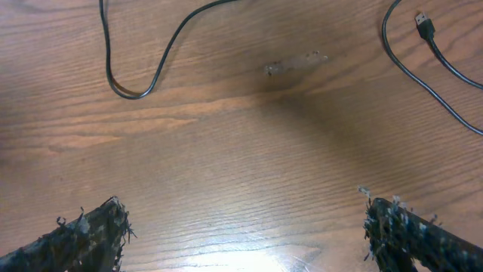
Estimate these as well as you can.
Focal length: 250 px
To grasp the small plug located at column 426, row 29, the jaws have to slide right.
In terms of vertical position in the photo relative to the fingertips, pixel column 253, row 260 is further down.
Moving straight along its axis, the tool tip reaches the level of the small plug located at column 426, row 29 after 255 millimeters.
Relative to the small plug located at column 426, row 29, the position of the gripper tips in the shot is lower.
